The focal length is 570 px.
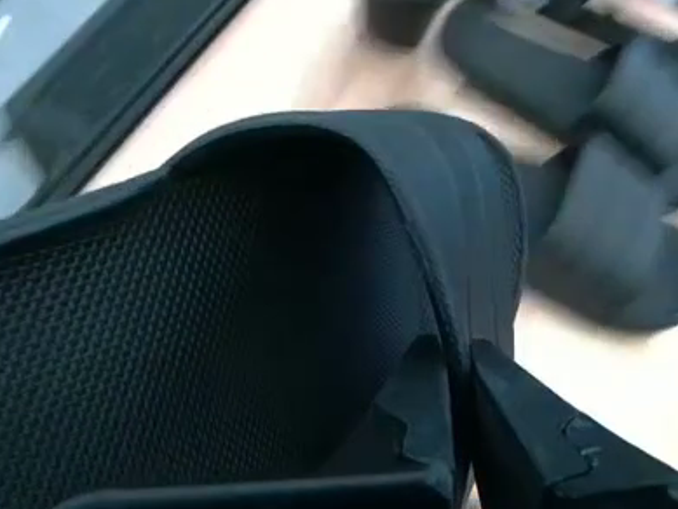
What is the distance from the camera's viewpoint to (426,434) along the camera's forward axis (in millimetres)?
66

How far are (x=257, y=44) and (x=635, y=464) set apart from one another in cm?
69.2

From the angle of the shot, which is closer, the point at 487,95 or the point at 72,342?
the point at 72,342

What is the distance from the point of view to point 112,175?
572mm

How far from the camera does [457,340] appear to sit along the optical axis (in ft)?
0.307

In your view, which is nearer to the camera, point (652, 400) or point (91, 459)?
point (91, 459)

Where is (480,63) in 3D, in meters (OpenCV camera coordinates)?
(0.116, -0.156, 0.452)

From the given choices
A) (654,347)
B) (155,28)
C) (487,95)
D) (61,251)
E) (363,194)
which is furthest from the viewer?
(155,28)

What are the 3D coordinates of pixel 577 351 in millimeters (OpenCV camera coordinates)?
(233, 94, 525)

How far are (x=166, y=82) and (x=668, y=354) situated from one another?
596 millimetres

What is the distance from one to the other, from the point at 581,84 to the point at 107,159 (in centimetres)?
44.7

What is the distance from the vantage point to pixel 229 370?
0.442 ft

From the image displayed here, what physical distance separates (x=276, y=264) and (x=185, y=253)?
21mm

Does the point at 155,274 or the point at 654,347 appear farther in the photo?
the point at 654,347

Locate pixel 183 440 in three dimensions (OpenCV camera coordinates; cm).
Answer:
(-3.4, 4.2, 13.1)

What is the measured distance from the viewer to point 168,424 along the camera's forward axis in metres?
0.129

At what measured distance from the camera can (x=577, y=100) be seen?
0.445 meters

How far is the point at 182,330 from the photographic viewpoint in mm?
129

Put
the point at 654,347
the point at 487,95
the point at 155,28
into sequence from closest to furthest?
the point at 487,95, the point at 654,347, the point at 155,28

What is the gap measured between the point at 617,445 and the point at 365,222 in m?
0.092

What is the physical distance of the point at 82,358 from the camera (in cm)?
12.0

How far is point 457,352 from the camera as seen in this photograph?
9.2 cm
